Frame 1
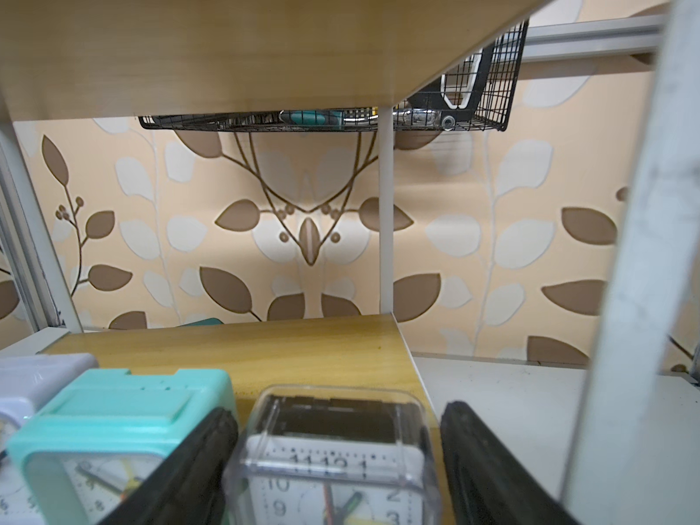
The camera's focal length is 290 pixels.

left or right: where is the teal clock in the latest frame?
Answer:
Left.
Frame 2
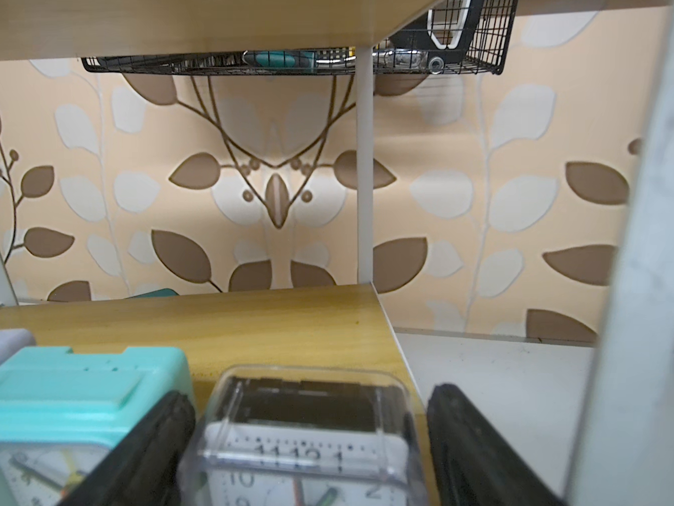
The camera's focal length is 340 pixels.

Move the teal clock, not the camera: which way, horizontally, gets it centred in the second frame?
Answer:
Right.
